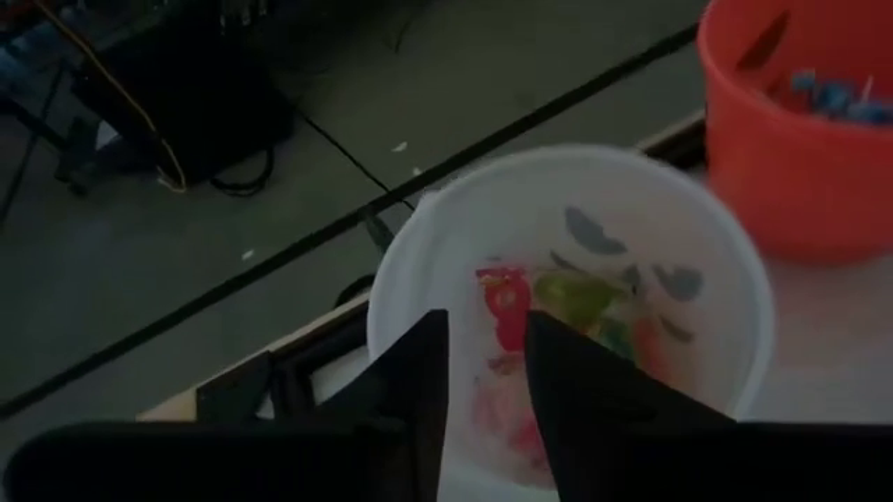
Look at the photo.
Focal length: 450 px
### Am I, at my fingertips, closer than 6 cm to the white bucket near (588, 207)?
no

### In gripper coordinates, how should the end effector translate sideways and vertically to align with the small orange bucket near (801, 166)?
14.2 cm to the right; 2.5 cm up

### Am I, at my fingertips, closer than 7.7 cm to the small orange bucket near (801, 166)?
no

